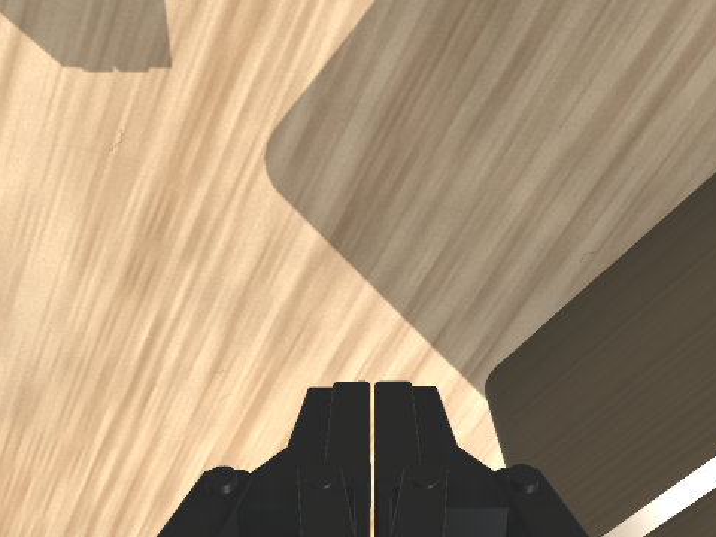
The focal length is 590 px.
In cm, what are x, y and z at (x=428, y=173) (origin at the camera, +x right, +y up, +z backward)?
(2.0, 2.7, -16.7)

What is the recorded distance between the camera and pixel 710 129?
0.160m

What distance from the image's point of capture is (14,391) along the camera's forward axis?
203mm

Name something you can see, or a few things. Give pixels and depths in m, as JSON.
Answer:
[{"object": "bin", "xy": [707, 360], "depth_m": 0.128}]

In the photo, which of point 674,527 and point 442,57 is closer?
point 442,57

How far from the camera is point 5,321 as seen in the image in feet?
0.629

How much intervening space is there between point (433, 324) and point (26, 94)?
0.133 meters

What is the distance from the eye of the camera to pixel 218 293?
7.30 inches

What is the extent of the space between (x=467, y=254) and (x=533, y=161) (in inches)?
1.30

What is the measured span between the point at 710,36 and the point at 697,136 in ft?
0.086

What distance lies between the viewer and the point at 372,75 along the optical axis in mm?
157

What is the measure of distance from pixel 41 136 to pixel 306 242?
7.9 cm

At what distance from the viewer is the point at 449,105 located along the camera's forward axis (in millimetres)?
159

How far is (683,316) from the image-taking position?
14.1 cm

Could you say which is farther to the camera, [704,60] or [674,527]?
[674,527]

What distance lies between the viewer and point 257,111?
16.1cm

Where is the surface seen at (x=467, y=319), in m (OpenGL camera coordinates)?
(0.035, -0.016, -0.187)
